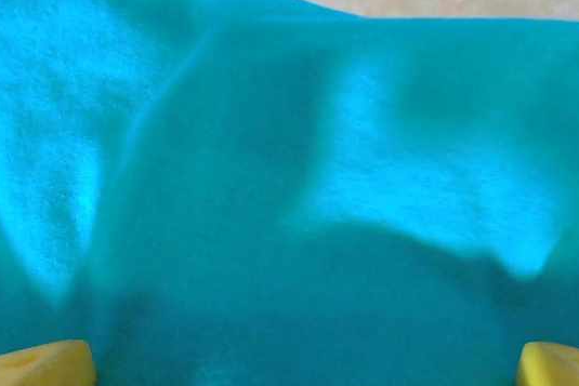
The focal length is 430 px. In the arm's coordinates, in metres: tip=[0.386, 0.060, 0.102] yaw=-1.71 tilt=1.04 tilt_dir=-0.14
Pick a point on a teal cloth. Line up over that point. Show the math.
Teal cloth: pixel (305, 218)
Spot straight below the gripper: (304, 340)
Error right in the image ≈ 0.000 m
Error up in the image ≈ 0.029 m
Image right, in the arm's axes = (cos(yaw), sin(yaw)) = (cos(-1.71), sin(-1.71)) = (-0.139, -0.990)
Image up, in the arm's axes = (-sin(yaw), cos(yaw)) = (0.990, -0.139)
Move = error right × image right + error up × image up = 0.000 × (-0.139, -0.990) + 0.029 × (0.990, -0.139) = (0.029, -0.004) m
Goal = tip + move = (0.386, 0.060) + (0.029, -0.004) = (0.415, 0.056) m
Distance to move = √(0.029² + (-0.004)²) = 0.029 m
Lined up before the move (within 0.02 m)? 0.029 ≥ 0.02, so no
